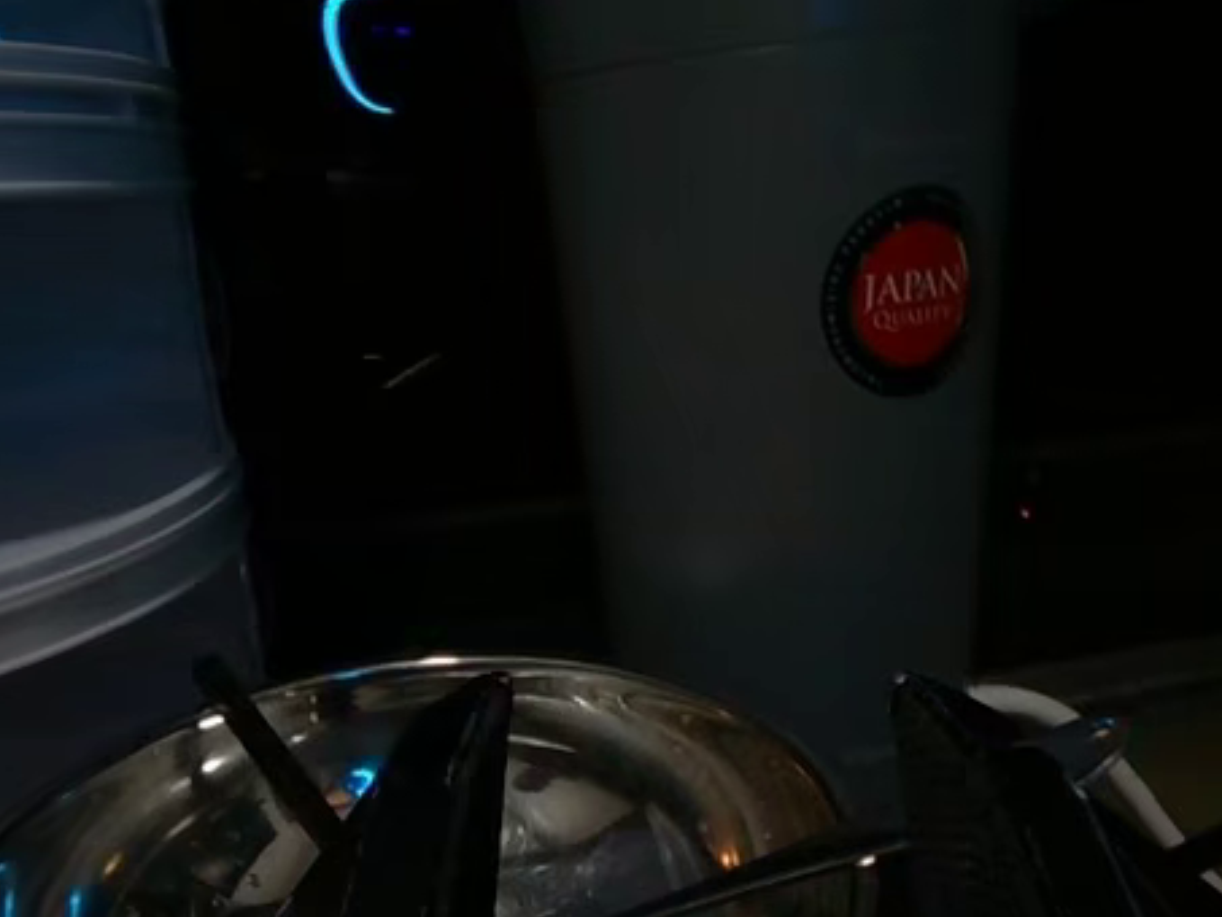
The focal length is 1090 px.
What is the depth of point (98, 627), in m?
0.241
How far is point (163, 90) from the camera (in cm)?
26.6
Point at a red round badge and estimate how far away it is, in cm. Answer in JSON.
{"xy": [910, 279], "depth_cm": 25.7}
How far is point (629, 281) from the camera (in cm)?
26.8
